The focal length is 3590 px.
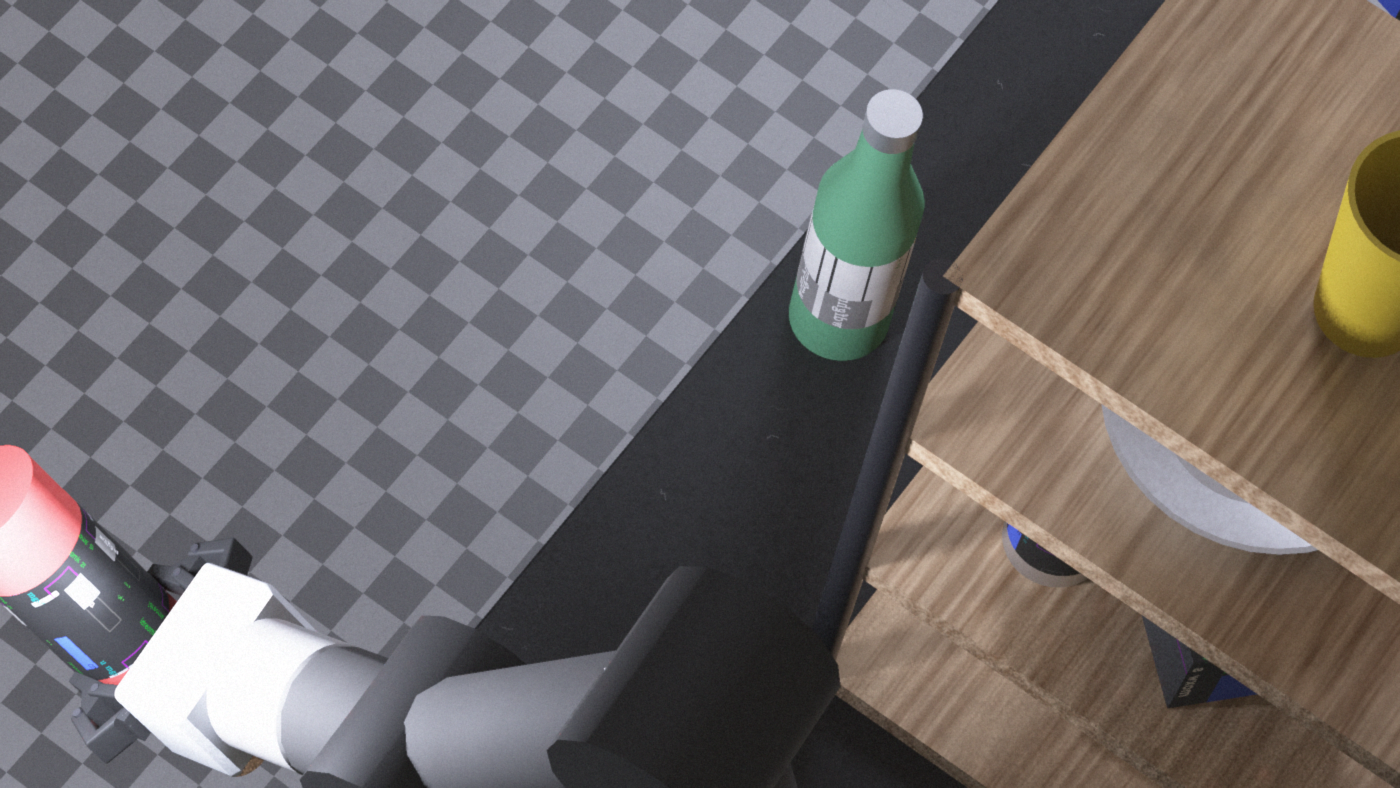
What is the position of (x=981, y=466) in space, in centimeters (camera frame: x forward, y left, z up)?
(171.8, -13.5, -3.5)

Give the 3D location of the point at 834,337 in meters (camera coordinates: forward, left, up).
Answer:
(2.077, -0.078, 0.033)

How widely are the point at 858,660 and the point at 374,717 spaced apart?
0.470 m

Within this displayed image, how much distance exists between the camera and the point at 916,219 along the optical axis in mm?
1984

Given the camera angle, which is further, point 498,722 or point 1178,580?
point 1178,580

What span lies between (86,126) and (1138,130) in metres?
1.520

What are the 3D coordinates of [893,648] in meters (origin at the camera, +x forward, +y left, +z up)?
(2.005, -0.108, -0.142)

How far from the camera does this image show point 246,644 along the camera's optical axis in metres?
1.679

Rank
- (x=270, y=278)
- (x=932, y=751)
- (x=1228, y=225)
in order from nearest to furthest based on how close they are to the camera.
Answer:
1. (x=1228, y=225)
2. (x=932, y=751)
3. (x=270, y=278)

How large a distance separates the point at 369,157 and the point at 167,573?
1239 millimetres

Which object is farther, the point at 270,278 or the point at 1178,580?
the point at 270,278

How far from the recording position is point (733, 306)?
2.953m

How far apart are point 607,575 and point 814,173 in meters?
1.042

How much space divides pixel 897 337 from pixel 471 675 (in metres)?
0.601

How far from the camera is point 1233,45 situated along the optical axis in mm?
1656

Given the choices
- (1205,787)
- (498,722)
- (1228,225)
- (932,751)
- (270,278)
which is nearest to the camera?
(498,722)

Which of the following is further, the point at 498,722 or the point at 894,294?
the point at 894,294

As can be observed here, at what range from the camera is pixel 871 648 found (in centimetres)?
200.4

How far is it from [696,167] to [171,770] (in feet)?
2.237

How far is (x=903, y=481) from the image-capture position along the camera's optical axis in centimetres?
207.0

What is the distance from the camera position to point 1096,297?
1.589 meters

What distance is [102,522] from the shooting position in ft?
9.234

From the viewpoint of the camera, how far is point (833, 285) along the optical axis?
2027 mm
